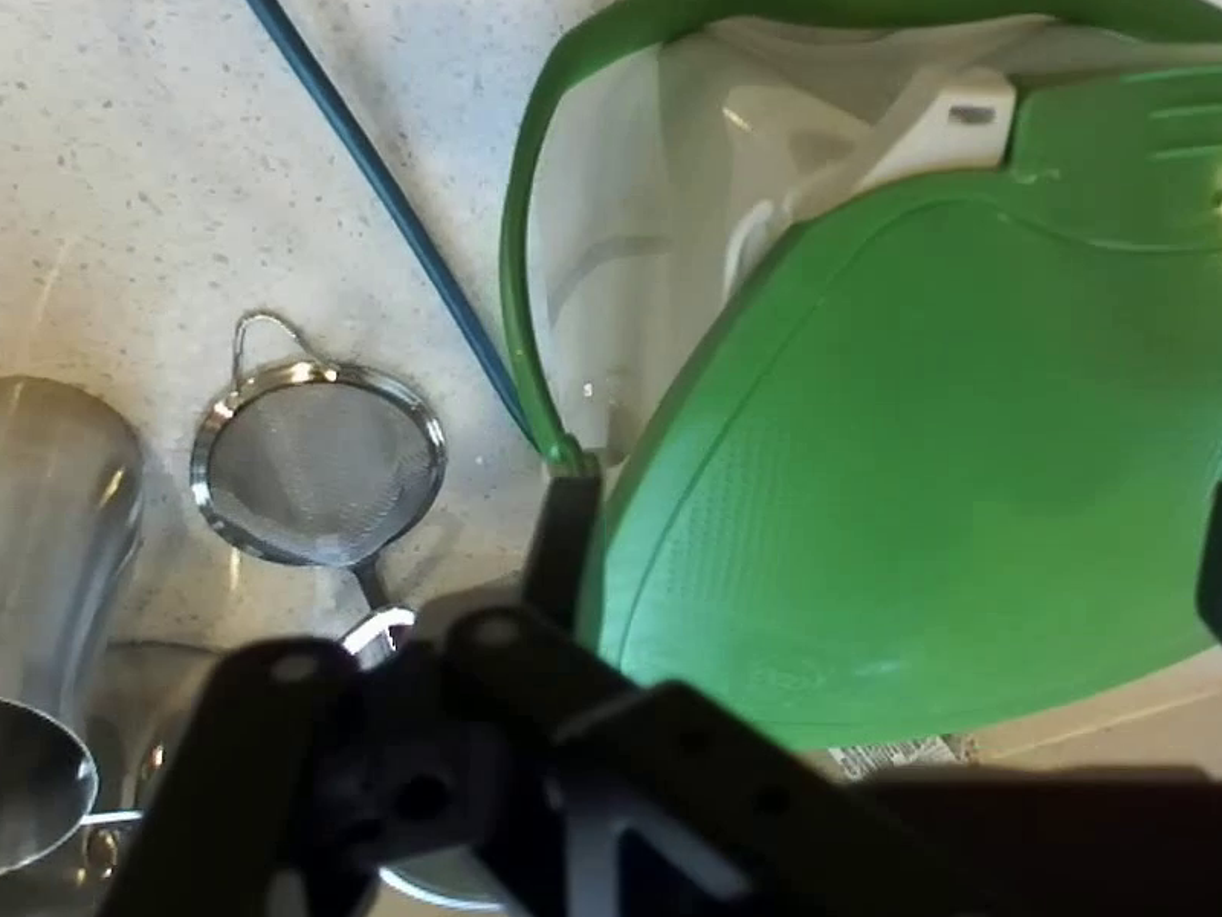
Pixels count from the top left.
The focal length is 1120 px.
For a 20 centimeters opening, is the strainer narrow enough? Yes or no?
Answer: yes
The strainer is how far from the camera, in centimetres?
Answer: 45.2
